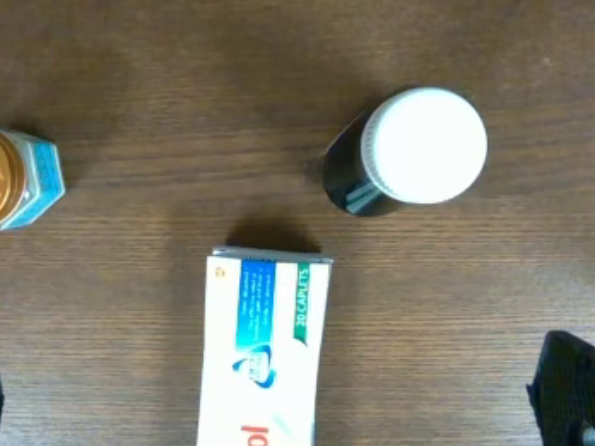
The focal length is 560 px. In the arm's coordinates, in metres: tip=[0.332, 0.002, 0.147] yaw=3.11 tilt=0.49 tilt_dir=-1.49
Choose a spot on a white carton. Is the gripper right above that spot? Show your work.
White carton: at (264, 284)
Spot straight below the gripper: (287, 263)
Offset right in the image ≈ -0.010 m
Offset up in the image ≈ -0.008 m
Image right, in the arm's axes = (cos(yaw), sin(yaw)) = (cos(3.11), sin(3.11)) = (-1.000, 0.032)
Image up, in the arm's axes = (-sin(yaw), cos(yaw)) = (-0.032, -1.000)
Move = offset right × image right + offset up × image up = -0.010 × (-1.000, 0.032) + (-0.008) × (-0.032, -1.000) = (0.010, 0.008) m
Target = tip + move = (0.332, 0.002) + (0.010, 0.008) = (0.342, 0.010) m
Distance to move = √(0.010² + 0.008²) = 0.013 m
Lined up (within 0.02 m)? 0.013 < 0.02, so yes
